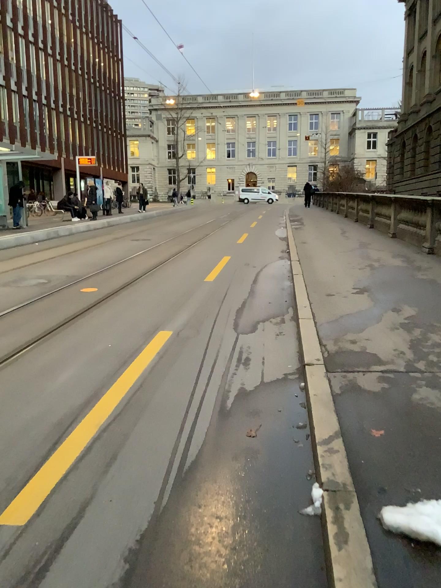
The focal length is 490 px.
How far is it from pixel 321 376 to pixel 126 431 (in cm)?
150

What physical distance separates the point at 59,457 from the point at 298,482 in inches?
52.3

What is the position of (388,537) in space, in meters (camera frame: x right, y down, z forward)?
(0.67, 1.00, 1.96)

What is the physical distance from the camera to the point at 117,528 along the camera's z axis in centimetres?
217

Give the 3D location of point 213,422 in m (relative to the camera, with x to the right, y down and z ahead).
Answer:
(-0.04, 0.87, 3.14)

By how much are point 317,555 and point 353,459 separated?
0.65m

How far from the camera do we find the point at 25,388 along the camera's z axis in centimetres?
379

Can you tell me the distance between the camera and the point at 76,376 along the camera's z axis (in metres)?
3.97

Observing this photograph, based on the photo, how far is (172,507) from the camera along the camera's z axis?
90.9 inches

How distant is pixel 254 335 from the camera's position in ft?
16.1

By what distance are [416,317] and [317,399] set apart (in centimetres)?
214

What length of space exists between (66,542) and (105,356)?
2444mm

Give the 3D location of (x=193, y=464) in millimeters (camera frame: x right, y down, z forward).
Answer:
(-145, 964, 2672)

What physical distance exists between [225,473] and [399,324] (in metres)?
2.85

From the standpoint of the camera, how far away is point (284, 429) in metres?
3.02

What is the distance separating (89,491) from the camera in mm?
2438

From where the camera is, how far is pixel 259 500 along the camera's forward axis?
7.66ft

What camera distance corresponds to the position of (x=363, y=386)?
3.42 metres
